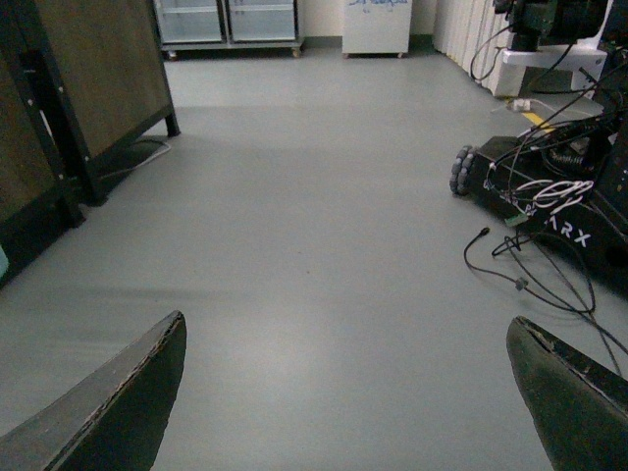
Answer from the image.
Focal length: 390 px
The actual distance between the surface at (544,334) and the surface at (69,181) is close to 1.32 m.
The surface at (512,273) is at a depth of 0.92 m.
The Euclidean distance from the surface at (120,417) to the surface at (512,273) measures 0.99 m.
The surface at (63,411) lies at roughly 0.07 m from the camera.
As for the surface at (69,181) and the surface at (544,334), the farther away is the surface at (69,181).
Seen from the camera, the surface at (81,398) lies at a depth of 0.07 m.
